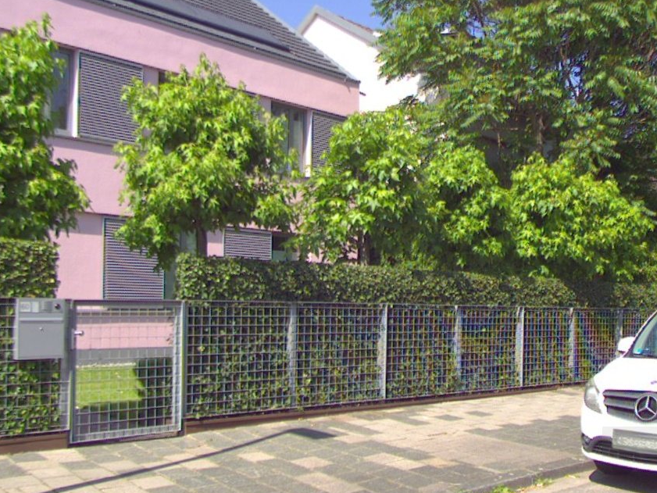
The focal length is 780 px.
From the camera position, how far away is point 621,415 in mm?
6427

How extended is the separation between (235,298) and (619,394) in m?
4.16

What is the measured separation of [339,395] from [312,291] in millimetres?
1331

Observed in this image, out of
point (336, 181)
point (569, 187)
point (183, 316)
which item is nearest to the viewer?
point (183, 316)

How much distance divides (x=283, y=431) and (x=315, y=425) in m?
0.52

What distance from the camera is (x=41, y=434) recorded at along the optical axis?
711cm

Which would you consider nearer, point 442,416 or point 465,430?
point 465,430

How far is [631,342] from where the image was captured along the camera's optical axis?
7.80 metres

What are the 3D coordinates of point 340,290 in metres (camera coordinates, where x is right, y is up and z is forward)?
(0.16, -0.53, 9.62)

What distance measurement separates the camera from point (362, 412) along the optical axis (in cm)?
947

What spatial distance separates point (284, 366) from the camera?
9.11m

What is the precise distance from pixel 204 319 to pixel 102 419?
1791 millimetres

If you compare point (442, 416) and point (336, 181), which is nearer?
point (442, 416)

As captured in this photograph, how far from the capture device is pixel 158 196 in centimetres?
837

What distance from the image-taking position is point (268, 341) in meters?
8.98

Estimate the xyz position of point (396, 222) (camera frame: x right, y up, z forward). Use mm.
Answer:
(895, 297, 10227)

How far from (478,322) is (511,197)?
192 centimetres

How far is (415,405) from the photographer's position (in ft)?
33.3

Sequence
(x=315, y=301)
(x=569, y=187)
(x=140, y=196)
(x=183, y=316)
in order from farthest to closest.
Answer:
(x=569, y=187) > (x=315, y=301) > (x=140, y=196) > (x=183, y=316)

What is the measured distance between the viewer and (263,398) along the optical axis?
8.81 metres

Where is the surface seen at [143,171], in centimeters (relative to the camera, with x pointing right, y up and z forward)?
(-200, 77, 849)

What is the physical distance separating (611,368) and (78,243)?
10.5 meters
